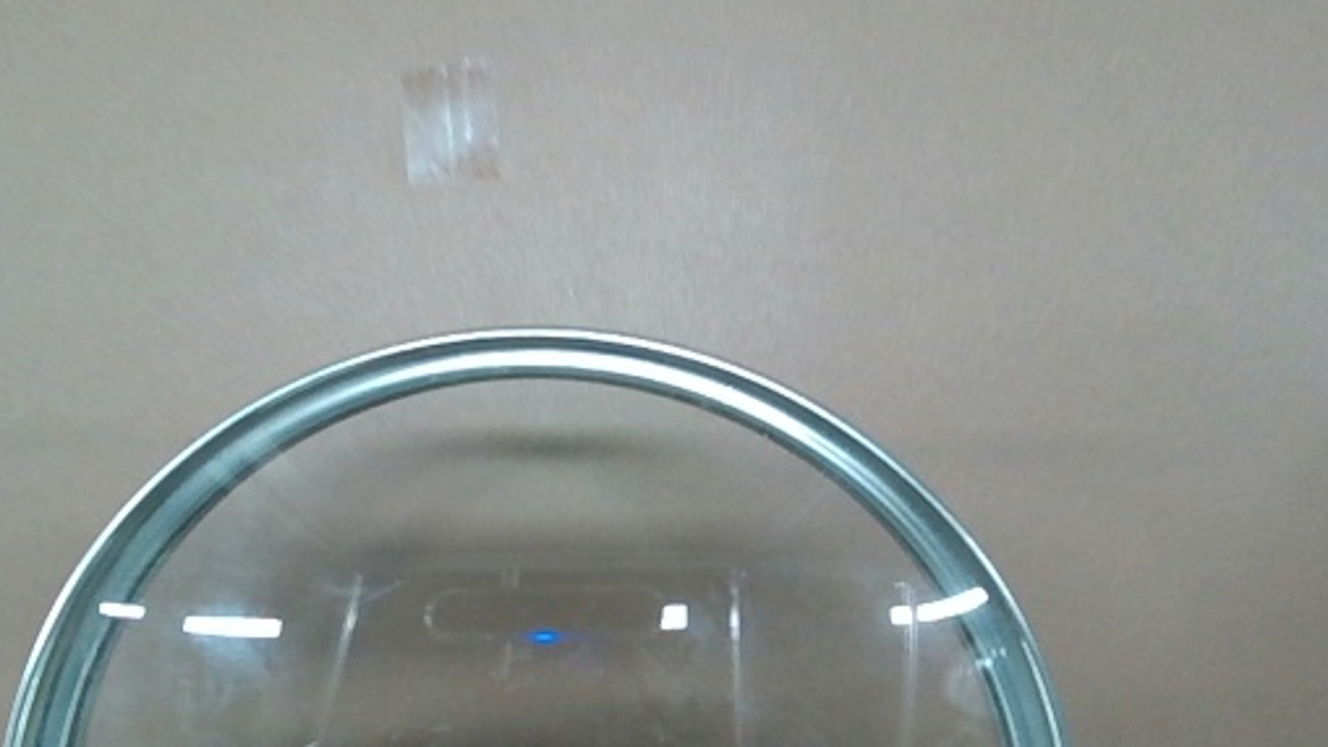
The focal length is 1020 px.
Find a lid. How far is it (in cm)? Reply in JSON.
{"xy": [584, 570], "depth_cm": 26.2}
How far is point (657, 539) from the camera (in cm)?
26.3
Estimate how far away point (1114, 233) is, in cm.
26.2
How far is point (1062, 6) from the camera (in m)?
0.26
